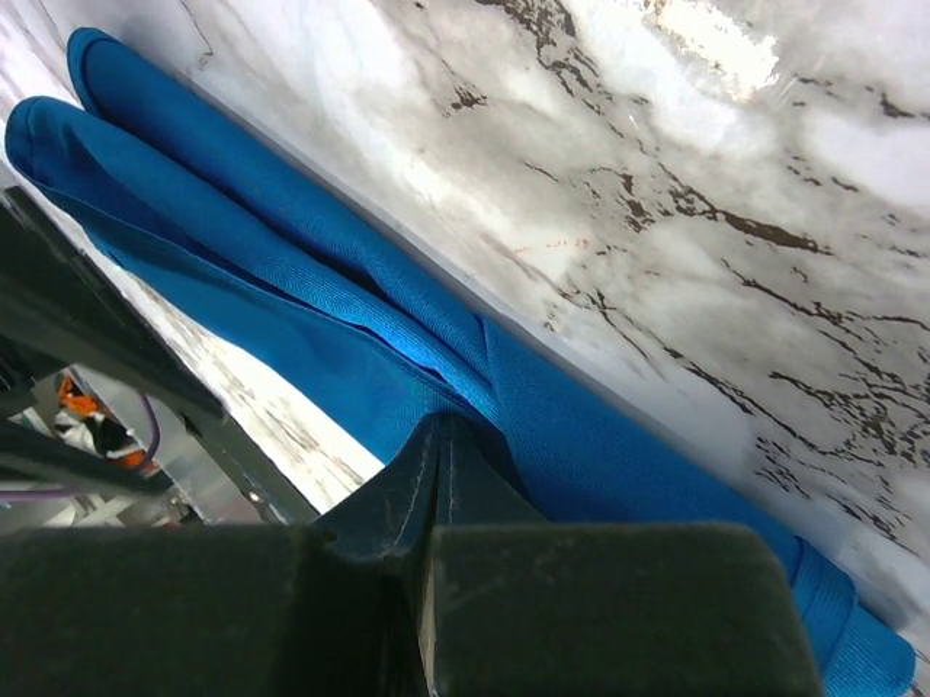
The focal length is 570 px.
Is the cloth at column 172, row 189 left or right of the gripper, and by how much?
Maybe 75 millimeters left.
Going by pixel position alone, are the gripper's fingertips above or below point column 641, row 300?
In the image, the gripper's fingertips are below point column 641, row 300.
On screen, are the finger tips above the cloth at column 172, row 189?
No.
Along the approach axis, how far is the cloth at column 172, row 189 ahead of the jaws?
It's 53 millimeters.
